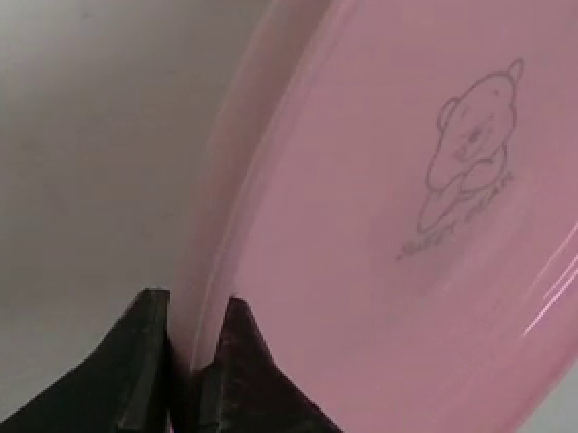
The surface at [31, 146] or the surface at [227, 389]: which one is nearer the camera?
surface at [227, 389]
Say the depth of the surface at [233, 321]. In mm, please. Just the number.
124
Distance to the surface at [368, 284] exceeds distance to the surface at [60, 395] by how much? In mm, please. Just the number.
92
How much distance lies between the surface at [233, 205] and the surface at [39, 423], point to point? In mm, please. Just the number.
36
